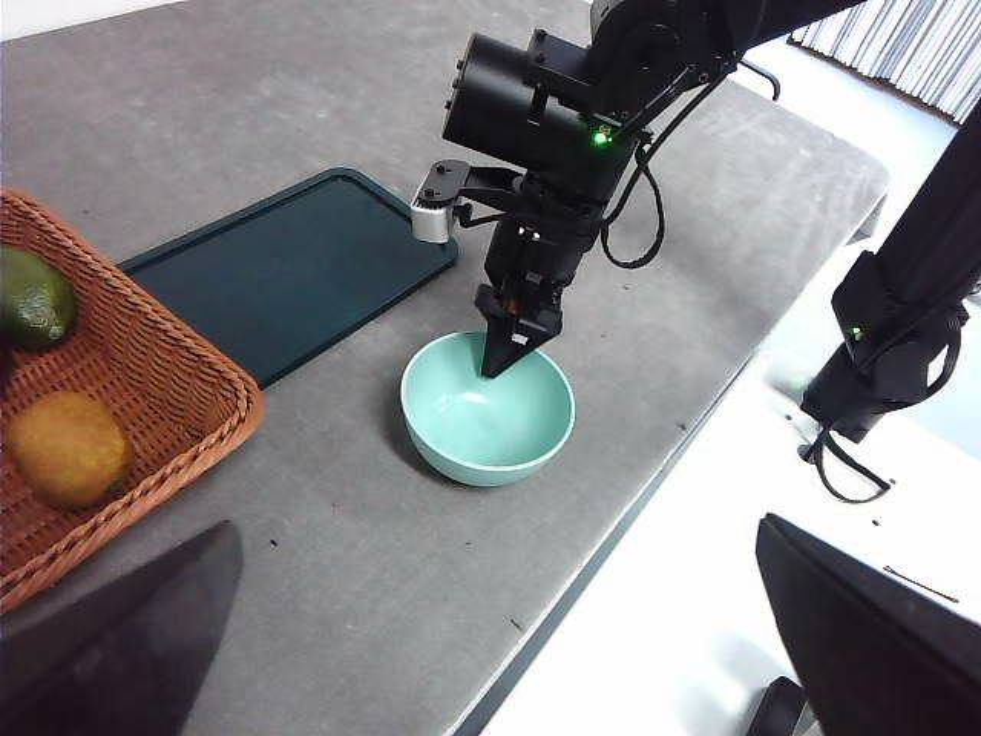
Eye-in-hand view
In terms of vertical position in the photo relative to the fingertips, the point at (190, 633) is further down.
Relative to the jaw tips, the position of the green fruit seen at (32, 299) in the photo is higher.
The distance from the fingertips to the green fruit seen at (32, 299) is 45.0 centimetres.
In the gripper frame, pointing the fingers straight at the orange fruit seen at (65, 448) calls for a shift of 24.4 centimetres left and 10.7 centimetres down.
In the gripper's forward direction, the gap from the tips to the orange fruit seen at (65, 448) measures 24.4 centimetres.
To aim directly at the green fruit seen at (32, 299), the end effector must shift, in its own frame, down.
